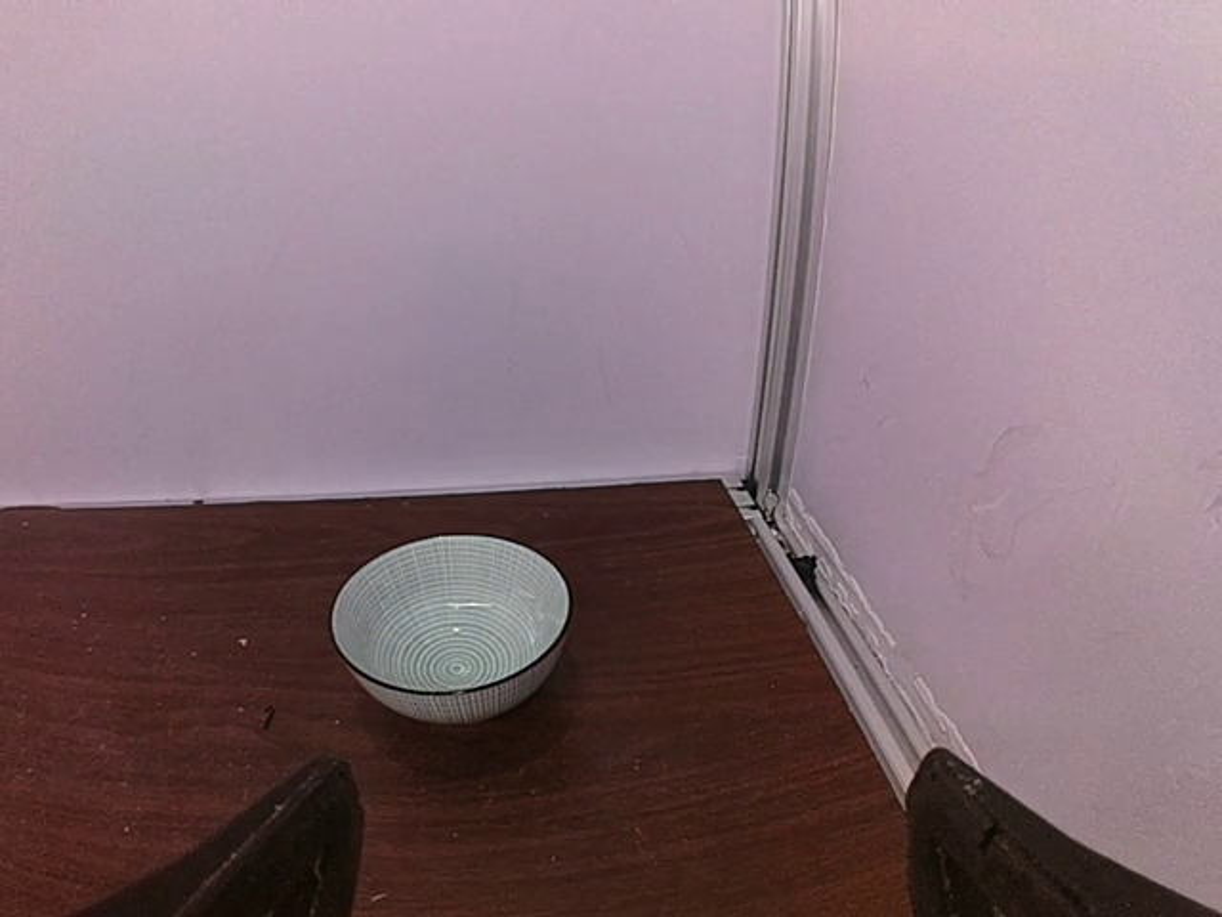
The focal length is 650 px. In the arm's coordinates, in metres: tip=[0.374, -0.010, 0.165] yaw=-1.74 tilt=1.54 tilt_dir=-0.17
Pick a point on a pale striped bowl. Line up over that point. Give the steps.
Pale striped bowl: at (451, 623)
Going straight down, the gripper lands: below the image
Gap right in the image ≈ -0.088 m
Gap up in the image ≈ 0.186 m
Image right, in the arm's axes = (cos(yaw), sin(yaw)) = (cos(-1.74), sin(-1.74)) = (-0.168, -0.986)
Image up, in the arm's axes = (-sin(yaw), cos(yaw)) = (0.986, -0.168)
Move = gap right · image right + gap up · image up = -0.088 · (-0.168, -0.986) + 0.186 · (0.986, -0.168) = (0.198, 0.056) m
New position = tip + move = (0.374, -0.010) + (0.198, 0.056) = (0.572, 0.046) m
Distance to move = √(0.198² + 0.056²) = 0.206 m
Lined up to begin with (within 0.02 m)? 0.206 ≥ 0.02, so no
